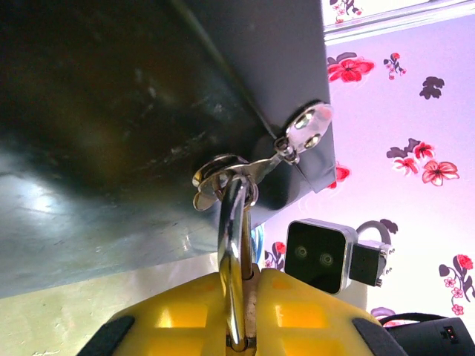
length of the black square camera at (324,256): 7cm
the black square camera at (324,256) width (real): 4cm
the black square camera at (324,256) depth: 19cm
